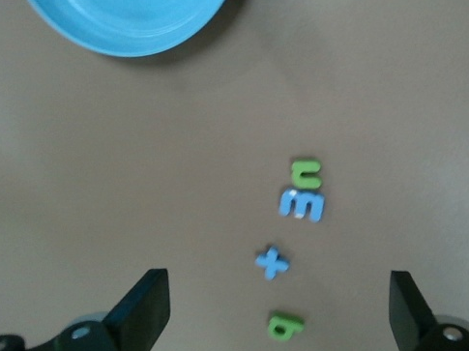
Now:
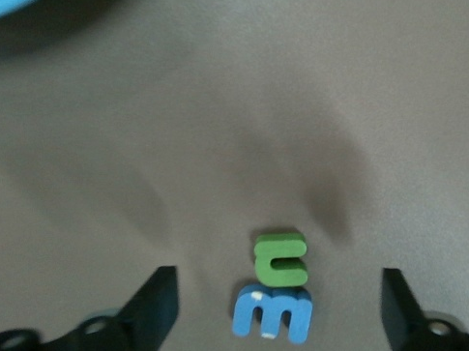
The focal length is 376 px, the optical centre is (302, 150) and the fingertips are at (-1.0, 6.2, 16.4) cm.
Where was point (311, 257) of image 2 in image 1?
[323, 172]
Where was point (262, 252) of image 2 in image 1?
[296, 168]
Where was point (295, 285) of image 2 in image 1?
[314, 188]
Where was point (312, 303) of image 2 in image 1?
[324, 198]
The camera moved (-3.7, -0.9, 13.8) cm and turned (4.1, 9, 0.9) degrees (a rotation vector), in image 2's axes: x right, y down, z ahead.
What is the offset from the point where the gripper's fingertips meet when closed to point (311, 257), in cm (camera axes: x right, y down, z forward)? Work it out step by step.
Same point in image 1: (323, 172)
Lens distortion: small
With the camera's turn undone = (323, 172) rotated by (-4.1, -9, -0.9) degrees = (264, 199)
Shift in y = 199 - 257 = -58 px
Pixels from centre = 199 - 150 = 49 px
Depth = (focal length · move down - pixels from centre · move ahead) / shift = (376 · (-0.9) - 49 · 13.8) / (-58) = (-338.4 - 676.2) / (-58) = -1014.6 / (-58) = 17.5 cm
Right of the camera = (x - centre x) · depth / focal length = (311 - 302) · 17.5 / 376 = 0.4 cm
Down from the camera = (y - centre y) · depth / focal length = (257 - 150) · 17.5 / 376 = 5.0 cm
From the fingertips = (right, down, depth) - fingertips = (0.4, 5.0, 17.5) - (-1.0, 6.2, 16.4) = (1.4, -1.2, 1.1) cm
If I closed now, would that point be between the fingertips? maybe
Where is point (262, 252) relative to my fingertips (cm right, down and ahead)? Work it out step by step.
Same point in image 1: (296, 168)
Lens distortion: small
With the camera's turn undone = (296, 168) rotated by (-4.1, -9, -0.9) degrees = (237, 196)
Shift in y = 196 - 252 = -56 px
Pixels from centre = 196 - 150 = 46 px
Depth = (focal length · move down - pixels from centre · move ahead) / shift = (376 · (-0.9) - 46 · 13.8) / (-56) = (-338.4 - 634.8) / (-56) = -973.2 / (-56) = 17.4 cm
Right of the camera = (x - centre x) · depth / focal length = (262 - 302) · 17.4 / 376 = -1.9 cm
Down from the camera = (y - centre y) · depth / focal length = (252 - 150) · 17.4 / 376 = 4.7 cm
From the fingertips = (right, down, depth) - fingertips = (-1.9, 4.7, 17.4) - (-1.0, 6.2, 16.4) = (-0.9, -1.5, 1.0) cm
If I closed now, would that point be between the fingertips? maybe
